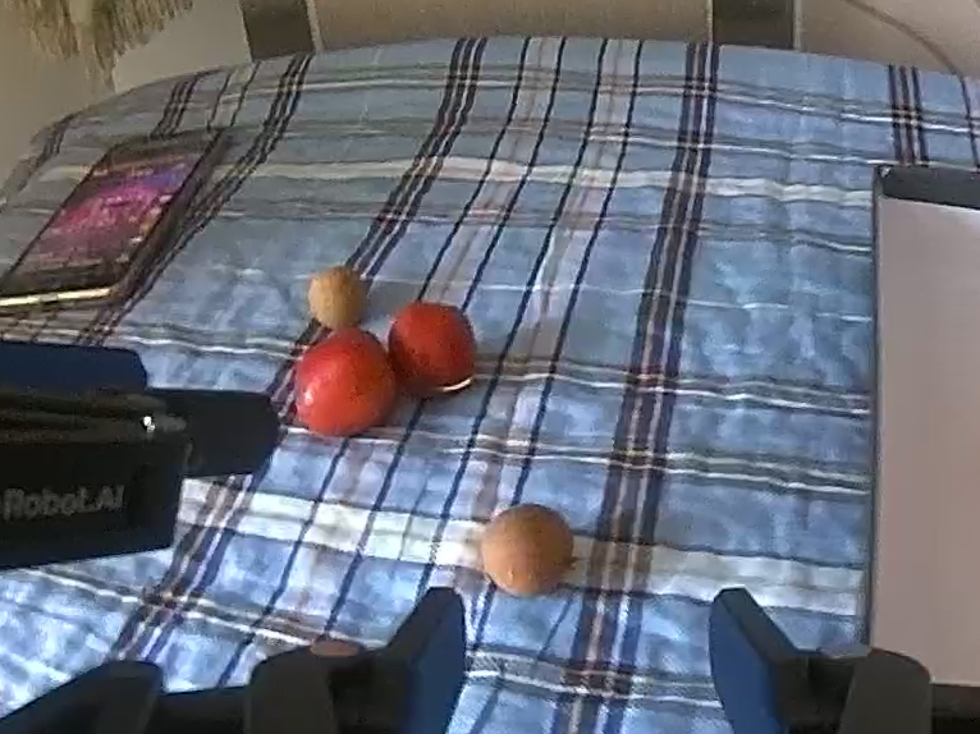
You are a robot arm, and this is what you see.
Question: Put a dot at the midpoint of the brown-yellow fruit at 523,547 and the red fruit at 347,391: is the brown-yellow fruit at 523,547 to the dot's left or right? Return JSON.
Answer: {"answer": "right"}

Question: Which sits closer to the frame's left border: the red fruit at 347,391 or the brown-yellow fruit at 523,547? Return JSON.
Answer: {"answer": "the red fruit"}

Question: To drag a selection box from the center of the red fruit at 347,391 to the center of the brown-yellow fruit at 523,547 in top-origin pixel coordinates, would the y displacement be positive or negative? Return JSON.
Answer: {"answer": "positive"}

